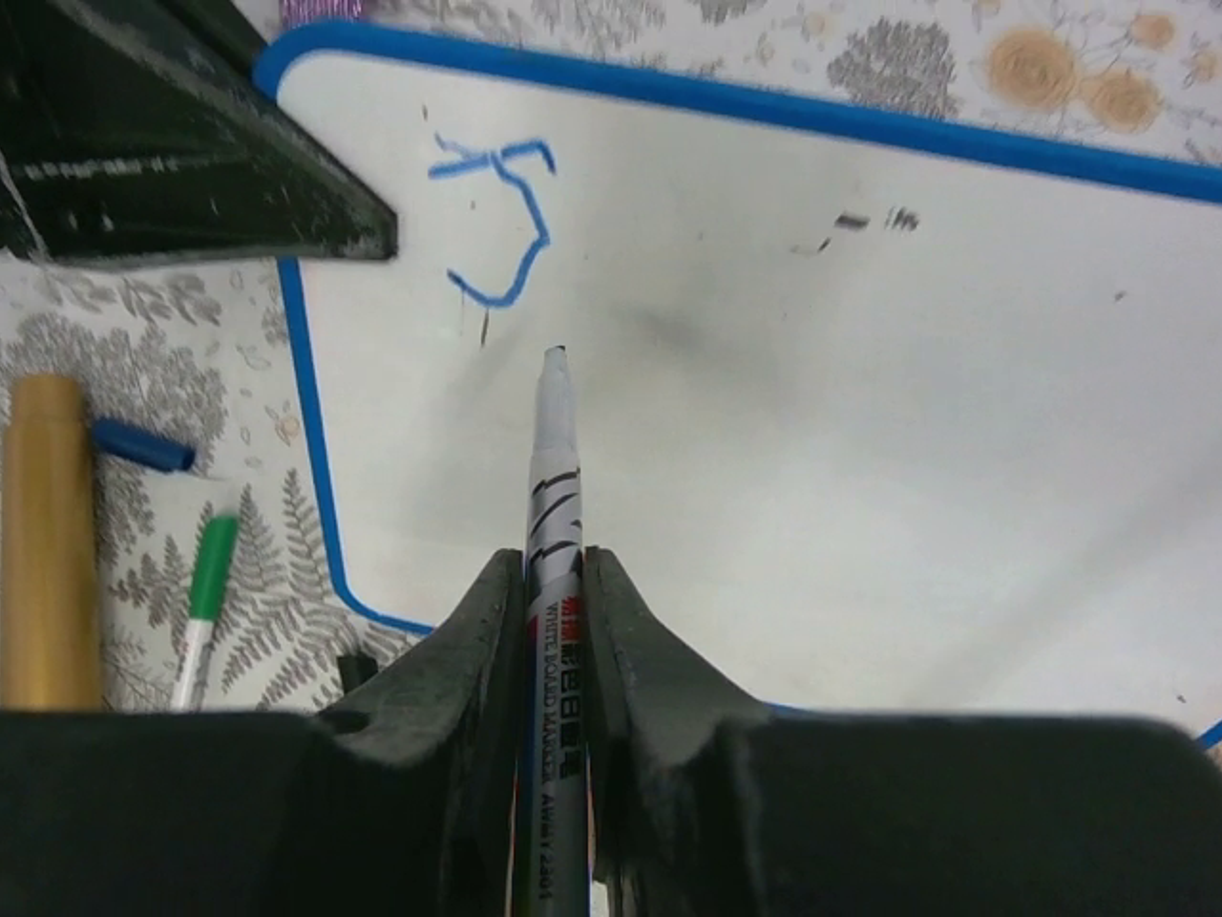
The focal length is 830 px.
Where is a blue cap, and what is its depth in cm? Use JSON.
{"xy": [142, 447], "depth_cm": 33.6}
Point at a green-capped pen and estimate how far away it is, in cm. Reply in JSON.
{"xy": [205, 593], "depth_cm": 32.6}
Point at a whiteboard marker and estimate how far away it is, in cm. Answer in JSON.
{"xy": [554, 459], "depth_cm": 15.3}
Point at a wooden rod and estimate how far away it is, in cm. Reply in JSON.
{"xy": [46, 545], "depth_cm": 31.2}
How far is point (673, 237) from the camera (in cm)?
18.2
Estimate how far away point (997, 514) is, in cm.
22.1
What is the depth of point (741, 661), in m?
0.29
